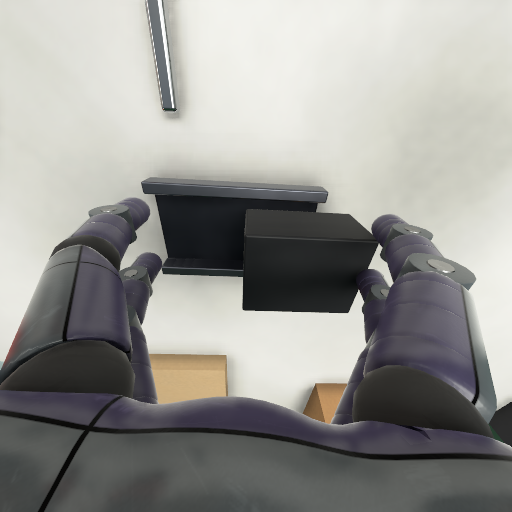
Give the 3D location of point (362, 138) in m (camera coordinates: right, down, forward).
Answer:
(0.106, -0.116, 0.200)

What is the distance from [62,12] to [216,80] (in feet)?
0.388

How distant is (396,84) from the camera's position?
0.178 meters

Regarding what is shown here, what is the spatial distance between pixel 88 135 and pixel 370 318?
286 mm

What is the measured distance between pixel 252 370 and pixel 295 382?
0.111m

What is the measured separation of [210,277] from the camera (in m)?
0.291

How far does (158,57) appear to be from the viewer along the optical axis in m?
0.156

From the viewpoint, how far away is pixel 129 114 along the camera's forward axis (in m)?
0.187

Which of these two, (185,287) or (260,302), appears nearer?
(260,302)

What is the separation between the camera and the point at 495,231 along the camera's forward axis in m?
0.258

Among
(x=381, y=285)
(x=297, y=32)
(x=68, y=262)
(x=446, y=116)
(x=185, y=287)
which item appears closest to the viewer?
(x=68, y=262)

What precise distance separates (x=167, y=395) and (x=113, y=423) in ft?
1.629

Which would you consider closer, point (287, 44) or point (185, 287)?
point (287, 44)

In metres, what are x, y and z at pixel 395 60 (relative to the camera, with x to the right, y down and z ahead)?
(0.117, -0.164, 0.170)

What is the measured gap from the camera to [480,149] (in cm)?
20.7

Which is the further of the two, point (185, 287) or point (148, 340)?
point (148, 340)

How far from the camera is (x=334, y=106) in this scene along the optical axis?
0.186 metres

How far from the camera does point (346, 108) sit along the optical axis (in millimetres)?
187

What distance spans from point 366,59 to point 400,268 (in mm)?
190

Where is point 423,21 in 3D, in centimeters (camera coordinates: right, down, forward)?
(13.1, -18.3, 15.8)

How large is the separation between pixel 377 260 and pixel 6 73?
1.395ft

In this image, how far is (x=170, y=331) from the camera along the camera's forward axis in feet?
1.162

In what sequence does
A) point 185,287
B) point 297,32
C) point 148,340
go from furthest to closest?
1. point 148,340
2. point 185,287
3. point 297,32
